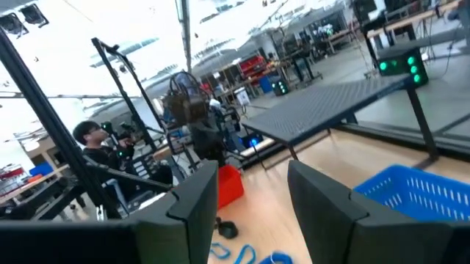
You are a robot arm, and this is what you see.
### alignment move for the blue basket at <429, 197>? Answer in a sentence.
Pointing the fingers straight at the blue basket at <429, 197> calls for a shift of 9.5 inches to the right and 5.2 inches down.

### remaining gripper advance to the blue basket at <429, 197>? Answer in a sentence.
The blue basket at <429, 197> lies ahead of the gripper tips, along the gripper axis, by 6.2 inches.

